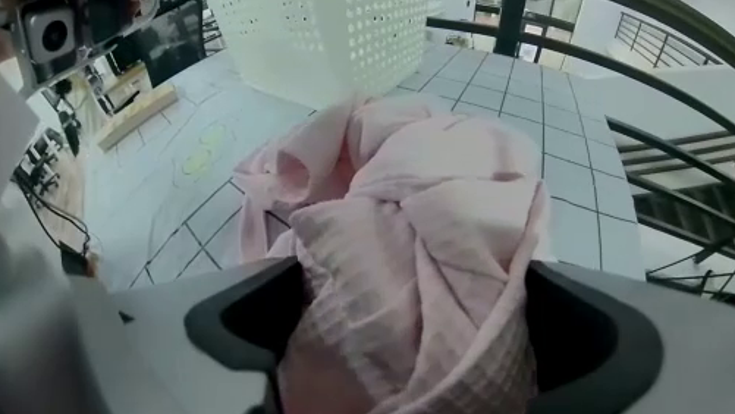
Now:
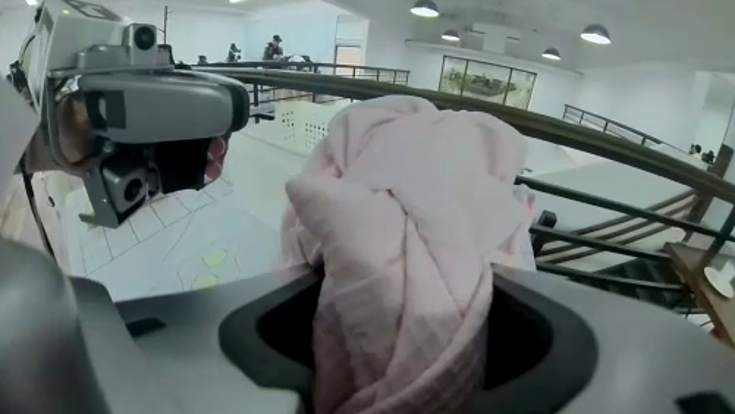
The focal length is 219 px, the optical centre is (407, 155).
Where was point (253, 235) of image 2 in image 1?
[254, 106]
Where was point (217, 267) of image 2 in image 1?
[211, 142]
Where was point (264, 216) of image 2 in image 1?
[266, 83]
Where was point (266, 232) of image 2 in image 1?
[269, 101]
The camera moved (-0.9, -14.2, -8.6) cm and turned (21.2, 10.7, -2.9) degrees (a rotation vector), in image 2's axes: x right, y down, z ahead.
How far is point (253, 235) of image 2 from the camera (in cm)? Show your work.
Match in image 1: (254, 106)
Lens distortion: too large to triangulate
Estimated depth ≈ 37.2 cm
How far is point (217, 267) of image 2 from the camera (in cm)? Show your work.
Match in image 1: (211, 142)
Lens distortion: too large to triangulate
Estimated depth ≈ 28.6 cm
